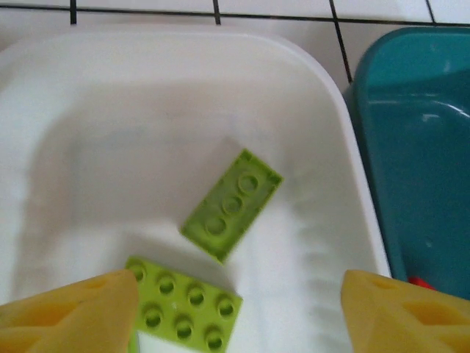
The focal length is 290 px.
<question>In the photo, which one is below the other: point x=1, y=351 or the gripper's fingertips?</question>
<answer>point x=1, y=351</answer>
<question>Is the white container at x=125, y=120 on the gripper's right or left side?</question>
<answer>left</answer>
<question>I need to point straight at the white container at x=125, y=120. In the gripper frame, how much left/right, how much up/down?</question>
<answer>left: 6.9 cm / up: 2.5 cm</answer>
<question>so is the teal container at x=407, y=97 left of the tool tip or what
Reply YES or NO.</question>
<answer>NO</answer>
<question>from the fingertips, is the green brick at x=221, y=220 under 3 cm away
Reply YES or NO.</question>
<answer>NO</answer>
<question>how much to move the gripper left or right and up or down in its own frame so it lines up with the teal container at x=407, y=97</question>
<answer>right: 13.0 cm / up: 3.0 cm</answer>
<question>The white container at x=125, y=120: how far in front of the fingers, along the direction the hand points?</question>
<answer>10.5 cm</answer>
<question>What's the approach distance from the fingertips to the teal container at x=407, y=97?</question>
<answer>15.6 cm</answer>
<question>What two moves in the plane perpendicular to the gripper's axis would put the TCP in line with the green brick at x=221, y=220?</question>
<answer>left: 0.9 cm / down: 2.2 cm</answer>
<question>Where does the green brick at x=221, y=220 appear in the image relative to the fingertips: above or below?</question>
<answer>above</answer>
